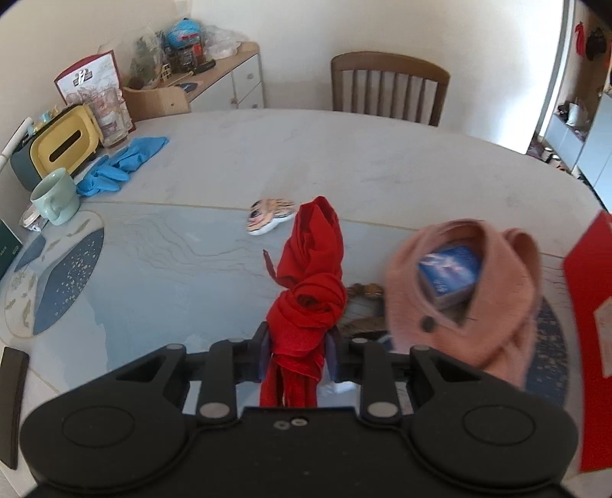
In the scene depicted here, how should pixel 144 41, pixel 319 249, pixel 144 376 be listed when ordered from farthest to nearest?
pixel 144 41, pixel 319 249, pixel 144 376

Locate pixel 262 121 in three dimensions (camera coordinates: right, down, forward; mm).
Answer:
(-73, -265, 485)

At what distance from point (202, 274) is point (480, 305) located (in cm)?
26.5

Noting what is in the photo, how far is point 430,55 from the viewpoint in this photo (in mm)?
787

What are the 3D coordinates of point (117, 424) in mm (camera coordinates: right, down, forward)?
(-42, 37, 48)

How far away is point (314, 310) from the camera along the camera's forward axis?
12.3cm

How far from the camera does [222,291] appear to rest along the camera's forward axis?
0.882 ft

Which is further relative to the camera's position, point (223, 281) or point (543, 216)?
point (543, 216)

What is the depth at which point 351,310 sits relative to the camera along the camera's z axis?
0.819 feet

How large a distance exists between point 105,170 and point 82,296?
234 mm

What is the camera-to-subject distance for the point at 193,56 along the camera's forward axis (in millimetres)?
723

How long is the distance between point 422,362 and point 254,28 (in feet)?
3.957

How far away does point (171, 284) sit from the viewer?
0.276m

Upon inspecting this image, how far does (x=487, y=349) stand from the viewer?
0.154 m

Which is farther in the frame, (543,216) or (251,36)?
(251,36)

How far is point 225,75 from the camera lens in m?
0.697

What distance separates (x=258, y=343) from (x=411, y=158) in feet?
1.293

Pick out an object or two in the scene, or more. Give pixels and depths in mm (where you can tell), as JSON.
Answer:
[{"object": "twisted red cloth", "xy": [310, 276], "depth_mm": 127}, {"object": "small tiger-face toy", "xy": [270, 218], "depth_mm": 292}, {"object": "mint mug", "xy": [56, 195]}, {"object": "pink knitted garment", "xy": [493, 291], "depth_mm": 203}, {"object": "wooden chair", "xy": [390, 65], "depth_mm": 792}, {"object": "blue packet", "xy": [450, 274], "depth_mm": 234}]
